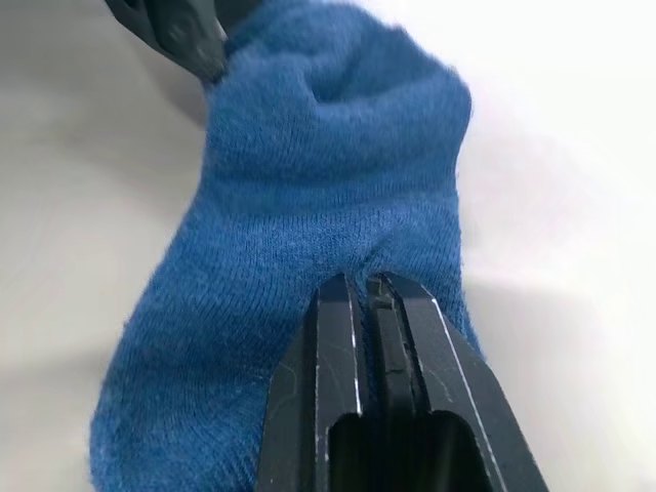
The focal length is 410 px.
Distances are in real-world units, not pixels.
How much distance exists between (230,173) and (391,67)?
6.2cm

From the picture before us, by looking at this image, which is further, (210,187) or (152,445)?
(210,187)

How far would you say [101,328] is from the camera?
92mm

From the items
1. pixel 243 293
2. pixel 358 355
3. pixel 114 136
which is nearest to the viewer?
pixel 358 355

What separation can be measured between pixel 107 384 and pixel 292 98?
0.082 metres

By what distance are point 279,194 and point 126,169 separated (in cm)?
4.9

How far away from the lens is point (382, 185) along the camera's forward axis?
11.4 centimetres

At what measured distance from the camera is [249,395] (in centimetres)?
8.6

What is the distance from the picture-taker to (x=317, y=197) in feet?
0.365

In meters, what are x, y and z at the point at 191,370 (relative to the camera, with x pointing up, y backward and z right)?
(-0.026, -0.085, -0.028)

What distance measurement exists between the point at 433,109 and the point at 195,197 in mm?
72

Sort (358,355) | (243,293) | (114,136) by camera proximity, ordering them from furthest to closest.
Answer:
(114,136), (243,293), (358,355)

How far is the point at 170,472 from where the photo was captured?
0.073m

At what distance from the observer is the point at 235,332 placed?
89 millimetres

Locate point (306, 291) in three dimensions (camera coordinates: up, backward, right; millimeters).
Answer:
(-11, -97, -4)

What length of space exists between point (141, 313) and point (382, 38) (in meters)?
0.110

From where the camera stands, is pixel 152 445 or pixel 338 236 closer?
pixel 152 445

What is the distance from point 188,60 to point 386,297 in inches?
3.09

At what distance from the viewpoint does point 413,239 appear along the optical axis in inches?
4.18

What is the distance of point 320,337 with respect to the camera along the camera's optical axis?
6.8cm

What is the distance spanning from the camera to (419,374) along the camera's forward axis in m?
0.061

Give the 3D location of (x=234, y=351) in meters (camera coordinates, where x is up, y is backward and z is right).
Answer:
(-0.023, -0.089, -0.019)
